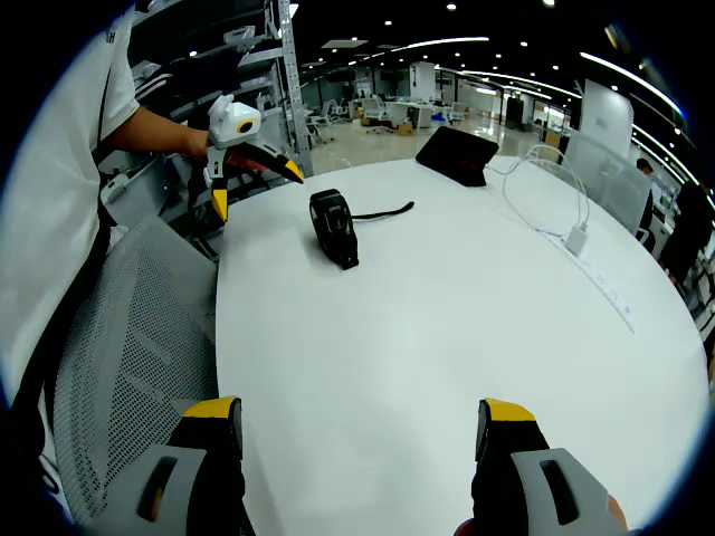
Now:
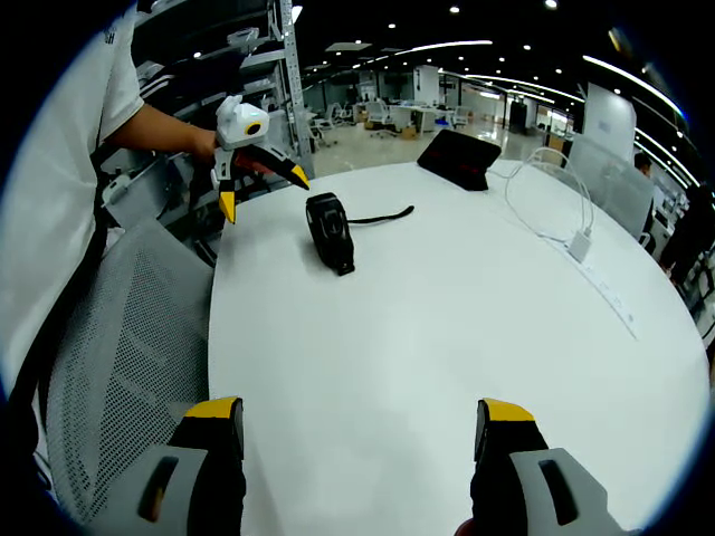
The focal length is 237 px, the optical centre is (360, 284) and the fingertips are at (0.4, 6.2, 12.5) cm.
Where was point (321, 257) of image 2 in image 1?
[325, 252]
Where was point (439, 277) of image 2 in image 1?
[440, 271]
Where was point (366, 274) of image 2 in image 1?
[369, 269]
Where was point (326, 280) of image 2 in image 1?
[330, 275]
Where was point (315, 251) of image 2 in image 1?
[319, 246]
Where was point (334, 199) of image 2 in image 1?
[338, 195]
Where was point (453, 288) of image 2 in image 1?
[453, 281]
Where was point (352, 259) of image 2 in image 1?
[356, 254]
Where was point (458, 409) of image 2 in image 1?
[458, 408]
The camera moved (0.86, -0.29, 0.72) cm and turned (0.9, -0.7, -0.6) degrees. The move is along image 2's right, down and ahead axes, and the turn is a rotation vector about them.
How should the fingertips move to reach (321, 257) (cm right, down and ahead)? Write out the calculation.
Same point in image 1: (325, 252)
Lens distortion: small
Without the rotation = (325, 252) rotated by (-0.9, 0.7, 0.6) degrees = (328, 255)
Parallax in x = 328 - 321 = 7 px, too small to triangulate
Estimated depth ≈ 32.4 cm
Right of the camera = (x - centre x) × depth / focal length = (321 - 360) × 32.4 / 237 = -5.3 cm
Down from the camera = (y - centre y) × depth / focal length = (257 - 284) × 32.4 / 237 = -3.7 cm
From the fingertips = (right, down, depth) - fingertips = (-5.3, -3.7, 32.4) - (0.4, 6.2, 12.5) = (-5.7, -9.9, 19.9) cm
If I closed now, would that point be between the fingertips? no
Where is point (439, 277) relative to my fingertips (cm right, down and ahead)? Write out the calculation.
Same point in image 1: (440, 271)
Lens distortion: small
Without the rotation = (440, 271) rotated by (-0.9, 0.7, 0.6) degrees = (443, 276)
Parallax in x = 443 - 439 = 4 px, too small to triangulate
Estimated depth ≈ 29.3 cm
Right of the camera ≈ 10.2 cm
Down from the camera ≈ -0.9 cm
From the fingertips = (right, down, depth) - fingertips = (10.2, -0.9, 29.3) - (0.4, 6.2, 12.5) = (9.8, -7.1, 16.8) cm
If I closed now, would that point be between the fingertips? no
